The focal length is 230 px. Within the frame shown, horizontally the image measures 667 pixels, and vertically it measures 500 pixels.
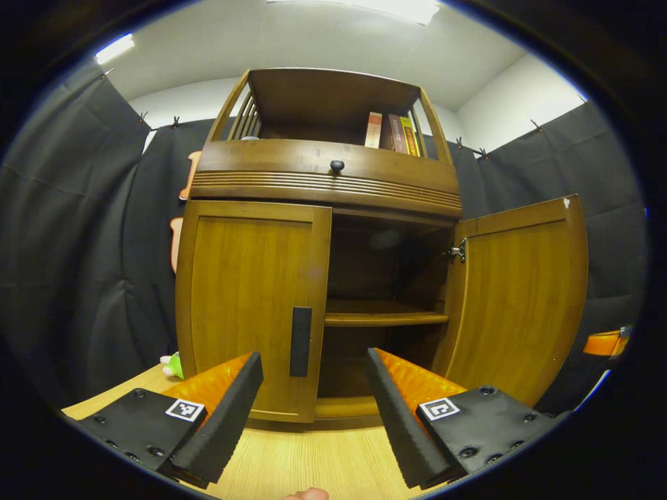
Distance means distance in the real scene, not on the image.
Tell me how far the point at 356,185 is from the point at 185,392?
40.5 cm

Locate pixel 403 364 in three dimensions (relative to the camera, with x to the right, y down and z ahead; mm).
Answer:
(46, 82, 119)

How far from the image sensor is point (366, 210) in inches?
15.64

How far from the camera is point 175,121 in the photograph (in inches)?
32.19

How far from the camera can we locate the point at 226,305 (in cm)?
33.7

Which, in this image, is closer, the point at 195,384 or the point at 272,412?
the point at 195,384

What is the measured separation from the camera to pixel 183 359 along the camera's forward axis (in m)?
0.309

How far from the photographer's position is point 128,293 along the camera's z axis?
623 millimetres

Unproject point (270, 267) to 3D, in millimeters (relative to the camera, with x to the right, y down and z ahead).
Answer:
(-104, 32, 356)

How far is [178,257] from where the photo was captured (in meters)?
0.322

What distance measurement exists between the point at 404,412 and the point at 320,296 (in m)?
0.303

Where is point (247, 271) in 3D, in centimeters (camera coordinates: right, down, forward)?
(-14.2, 4.0, 34.8)

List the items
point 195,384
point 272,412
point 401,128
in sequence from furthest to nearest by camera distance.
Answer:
1. point 401,128
2. point 272,412
3. point 195,384

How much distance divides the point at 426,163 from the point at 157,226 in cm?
105.4

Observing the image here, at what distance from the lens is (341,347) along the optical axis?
753 millimetres

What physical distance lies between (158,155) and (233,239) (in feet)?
3.165

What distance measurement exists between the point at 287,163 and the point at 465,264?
40.5 centimetres

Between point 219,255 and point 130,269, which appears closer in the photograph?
point 219,255

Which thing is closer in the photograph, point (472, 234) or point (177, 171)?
point (472, 234)

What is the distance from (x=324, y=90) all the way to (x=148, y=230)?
965mm

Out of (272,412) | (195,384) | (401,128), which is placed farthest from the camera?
(401,128)

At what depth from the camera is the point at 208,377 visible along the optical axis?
91 millimetres

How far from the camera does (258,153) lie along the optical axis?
375mm
